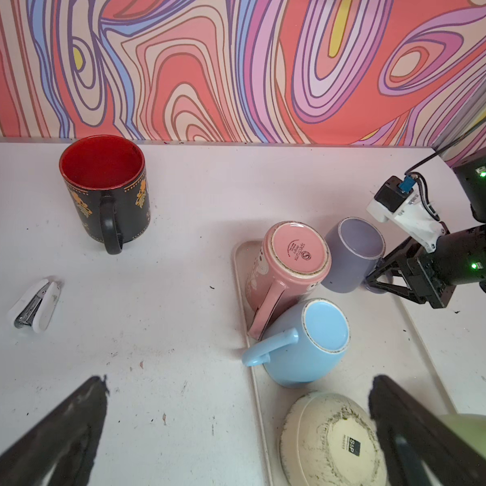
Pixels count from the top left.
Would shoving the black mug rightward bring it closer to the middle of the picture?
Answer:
yes
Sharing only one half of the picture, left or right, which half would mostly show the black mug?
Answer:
left
